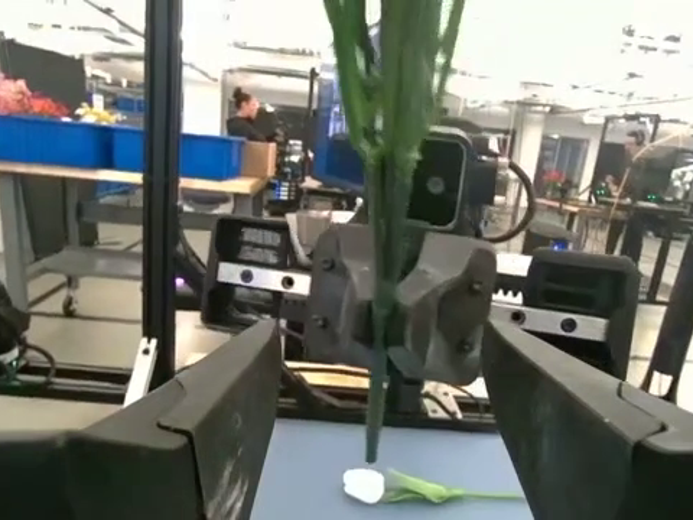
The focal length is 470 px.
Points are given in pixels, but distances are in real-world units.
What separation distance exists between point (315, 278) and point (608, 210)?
15.812ft

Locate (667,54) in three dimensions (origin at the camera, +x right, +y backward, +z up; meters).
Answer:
(2.780, -4.042, 1.782)

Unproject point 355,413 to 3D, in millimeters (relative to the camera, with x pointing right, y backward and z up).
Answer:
(13, -673, -222)

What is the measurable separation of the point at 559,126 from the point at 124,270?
3.915 metres

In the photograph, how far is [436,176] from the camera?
0.727 feet

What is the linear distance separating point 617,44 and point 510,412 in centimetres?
501.8

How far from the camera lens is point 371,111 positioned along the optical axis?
92 mm

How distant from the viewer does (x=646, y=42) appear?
13.283ft

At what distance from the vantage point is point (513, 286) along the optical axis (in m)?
0.203

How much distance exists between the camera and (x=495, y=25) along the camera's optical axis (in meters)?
4.170

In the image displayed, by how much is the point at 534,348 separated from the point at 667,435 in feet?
0.096

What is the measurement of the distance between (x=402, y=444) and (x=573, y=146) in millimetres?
4465

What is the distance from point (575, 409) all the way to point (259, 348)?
0.175ft

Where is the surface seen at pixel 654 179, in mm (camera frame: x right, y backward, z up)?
(2740, -4152, 713)

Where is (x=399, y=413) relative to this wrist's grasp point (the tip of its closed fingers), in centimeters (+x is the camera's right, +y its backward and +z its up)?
(6.7, -56.6, -20.4)

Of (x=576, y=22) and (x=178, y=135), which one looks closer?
(x=178, y=135)

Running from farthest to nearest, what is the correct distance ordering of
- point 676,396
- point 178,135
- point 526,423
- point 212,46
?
point 212,46 > point 676,396 > point 178,135 > point 526,423

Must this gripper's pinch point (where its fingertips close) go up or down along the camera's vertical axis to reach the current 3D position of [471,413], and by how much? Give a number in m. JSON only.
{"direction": "down", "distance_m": 0.213}

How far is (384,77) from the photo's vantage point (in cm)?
9.0

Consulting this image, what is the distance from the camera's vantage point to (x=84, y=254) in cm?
268.1

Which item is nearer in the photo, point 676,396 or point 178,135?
point 178,135

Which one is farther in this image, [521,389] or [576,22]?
[576,22]

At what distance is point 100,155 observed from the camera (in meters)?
2.010

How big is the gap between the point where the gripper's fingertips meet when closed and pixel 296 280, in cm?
11.6

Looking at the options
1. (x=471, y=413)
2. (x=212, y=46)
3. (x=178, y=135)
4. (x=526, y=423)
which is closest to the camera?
(x=526, y=423)

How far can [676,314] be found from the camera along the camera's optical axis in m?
2.336

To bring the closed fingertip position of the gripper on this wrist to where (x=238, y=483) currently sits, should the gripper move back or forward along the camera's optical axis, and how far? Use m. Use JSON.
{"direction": "back", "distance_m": 0.034}
